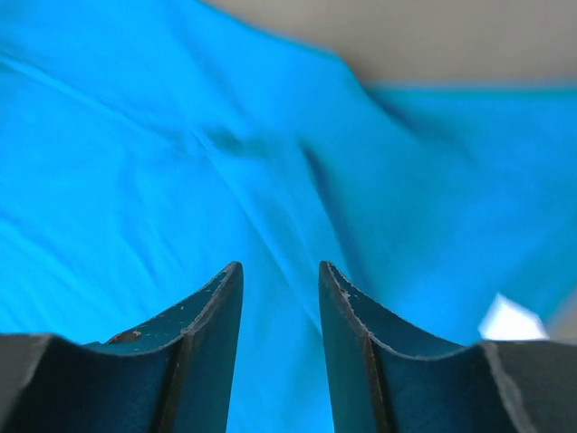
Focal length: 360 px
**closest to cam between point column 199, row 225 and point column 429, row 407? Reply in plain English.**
It looks like point column 429, row 407 is nearer.

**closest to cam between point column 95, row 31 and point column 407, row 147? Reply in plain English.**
It looks like point column 407, row 147 is nearer.

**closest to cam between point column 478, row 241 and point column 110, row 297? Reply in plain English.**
It looks like point column 478, row 241 is nearer.

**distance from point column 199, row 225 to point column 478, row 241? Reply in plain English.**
roughly 7.0 inches

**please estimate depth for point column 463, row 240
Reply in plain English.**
Looks like 8.0 inches.

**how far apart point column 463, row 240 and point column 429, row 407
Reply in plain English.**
roughly 7.0 inches

